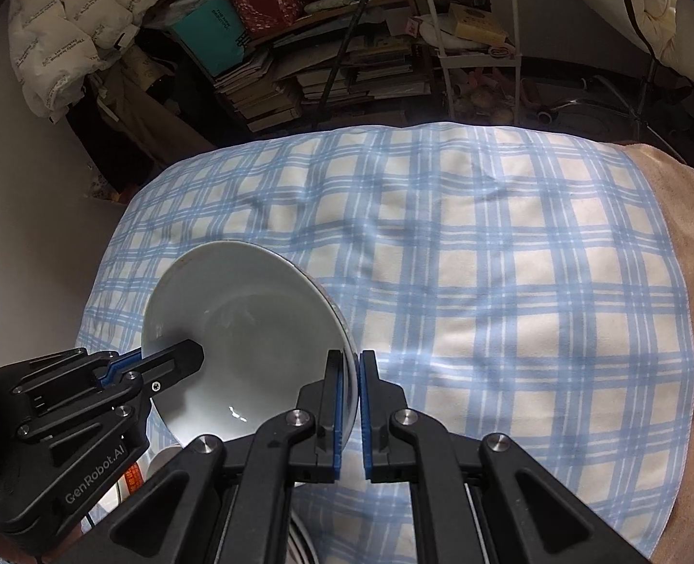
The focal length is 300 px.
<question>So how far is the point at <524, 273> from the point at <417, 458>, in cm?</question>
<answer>16.6</answer>
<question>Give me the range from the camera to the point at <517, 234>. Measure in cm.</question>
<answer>19.4</answer>
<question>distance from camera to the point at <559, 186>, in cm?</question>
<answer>19.5</answer>
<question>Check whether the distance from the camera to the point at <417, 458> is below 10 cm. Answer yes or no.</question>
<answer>Yes.</answer>
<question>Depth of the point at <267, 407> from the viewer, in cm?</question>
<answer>15.1</answer>
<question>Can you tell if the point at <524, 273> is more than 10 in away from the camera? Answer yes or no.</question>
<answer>No.</answer>
